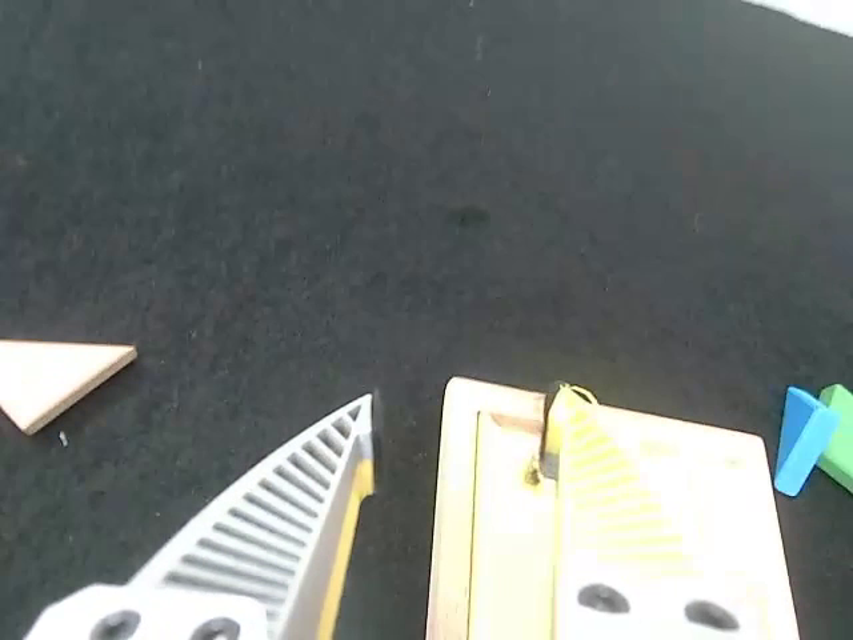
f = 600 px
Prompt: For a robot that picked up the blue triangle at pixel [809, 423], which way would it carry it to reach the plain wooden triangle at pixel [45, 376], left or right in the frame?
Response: left

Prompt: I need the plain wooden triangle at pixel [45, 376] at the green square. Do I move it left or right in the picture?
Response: right

